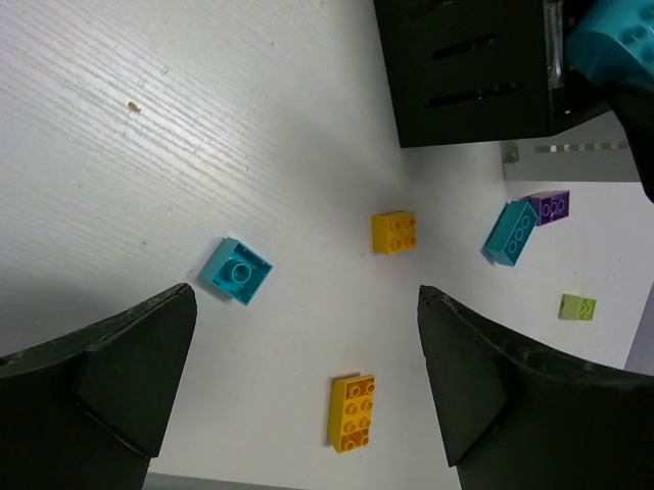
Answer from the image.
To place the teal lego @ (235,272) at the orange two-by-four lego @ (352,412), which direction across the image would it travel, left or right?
right
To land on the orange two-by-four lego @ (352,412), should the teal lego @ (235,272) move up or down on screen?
down
